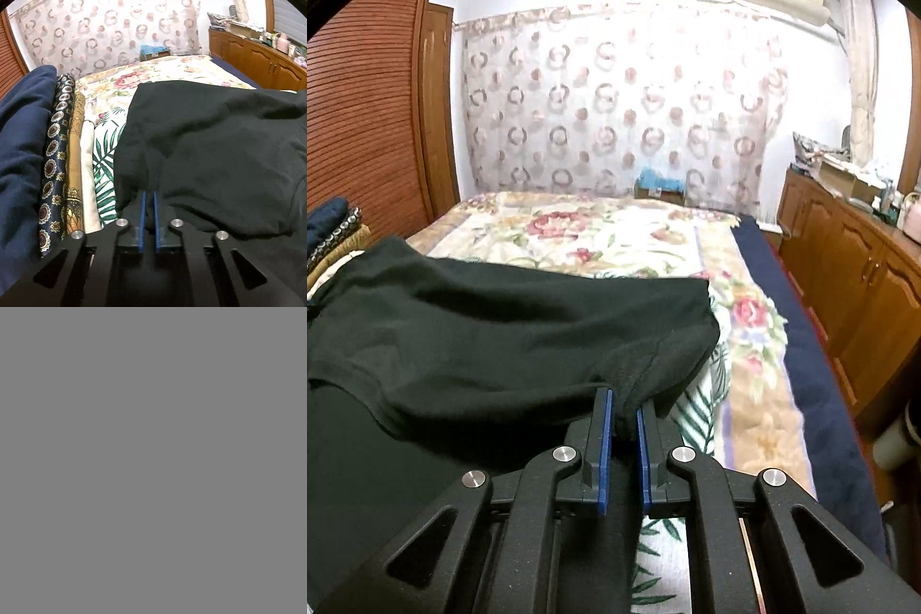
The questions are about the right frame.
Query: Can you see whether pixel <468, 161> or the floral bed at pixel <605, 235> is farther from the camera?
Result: Pixel <468, 161>
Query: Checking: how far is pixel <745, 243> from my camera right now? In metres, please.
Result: 1.056 m
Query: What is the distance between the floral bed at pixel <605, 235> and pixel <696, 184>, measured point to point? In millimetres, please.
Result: 1125 mm
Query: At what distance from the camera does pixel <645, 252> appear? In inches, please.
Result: 37.1 in
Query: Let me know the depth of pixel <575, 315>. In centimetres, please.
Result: 23.0 cm
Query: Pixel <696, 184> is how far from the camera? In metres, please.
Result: 1.817 m
